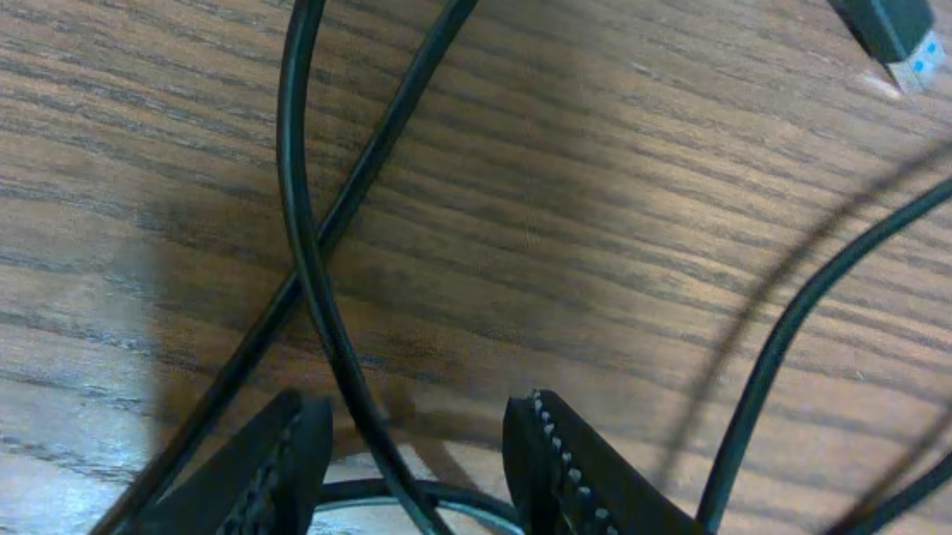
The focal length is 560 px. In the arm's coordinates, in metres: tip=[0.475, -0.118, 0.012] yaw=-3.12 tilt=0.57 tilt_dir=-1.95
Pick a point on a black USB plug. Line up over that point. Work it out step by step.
Black USB plug: at (885, 2)
Where the gripper would land: (393, 400)
Gap right in the image ≈ 0.117 m
Gap up in the image ≈ 0.092 m
Image right, in the arm's axes = (cos(yaw), sin(yaw)) = (cos(-3.12), sin(-3.12)) = (-1.000, -0.022)
Image up, in the arm's axes = (-sin(yaw), cos(yaw)) = (0.022, -1.000)
Move = gap right × image right + gap up × image up = 0.117 × (-1.000, -0.022) + 0.092 × (0.022, -1.000) = (-0.115, -0.095) m
Goal = tip + move = (0.475, -0.118) + (-0.115, -0.095) = (0.360, -0.213) m
Length of the move = √((-0.115)² + (-0.095)²) = 0.149 m
Lined up before the move (within 0.02 m)? 0.149 ≥ 0.02, so no
